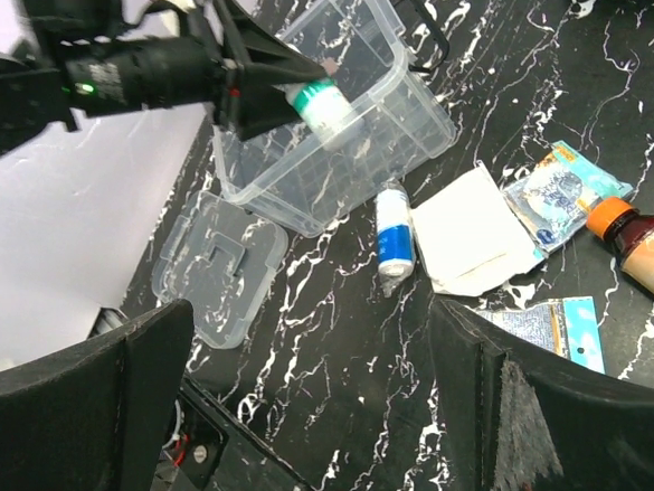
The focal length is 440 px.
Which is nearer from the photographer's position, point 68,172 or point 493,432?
point 493,432

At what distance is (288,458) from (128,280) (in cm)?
47.4

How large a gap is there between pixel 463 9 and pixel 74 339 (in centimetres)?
77.0

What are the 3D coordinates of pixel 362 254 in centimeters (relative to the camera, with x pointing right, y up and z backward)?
(3.8, -1.0, -46.4)

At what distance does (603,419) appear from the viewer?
54 mm

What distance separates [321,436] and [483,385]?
0.366 m

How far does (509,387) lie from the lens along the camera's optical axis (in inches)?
3.23

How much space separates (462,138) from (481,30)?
127 mm

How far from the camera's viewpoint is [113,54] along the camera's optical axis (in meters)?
0.346

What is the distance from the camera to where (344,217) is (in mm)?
498

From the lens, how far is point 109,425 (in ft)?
0.295

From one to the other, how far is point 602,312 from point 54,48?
1.460 feet

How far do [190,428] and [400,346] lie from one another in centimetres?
30.2

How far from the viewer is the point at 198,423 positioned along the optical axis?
1.738ft

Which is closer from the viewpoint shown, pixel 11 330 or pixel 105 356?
pixel 105 356

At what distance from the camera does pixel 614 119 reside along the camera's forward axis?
35.1 cm

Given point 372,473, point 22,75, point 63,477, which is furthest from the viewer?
point 372,473

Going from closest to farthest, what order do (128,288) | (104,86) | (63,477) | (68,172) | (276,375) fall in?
1. (63,477)
2. (104,86)
3. (276,375)
4. (68,172)
5. (128,288)

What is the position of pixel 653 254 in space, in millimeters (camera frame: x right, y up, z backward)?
(204, -6, -269)

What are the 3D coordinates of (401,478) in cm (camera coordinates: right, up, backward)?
(6.3, -19.6, -36.2)

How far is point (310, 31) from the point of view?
47.2 centimetres

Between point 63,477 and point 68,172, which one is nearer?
point 63,477

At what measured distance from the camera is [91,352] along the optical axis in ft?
0.309
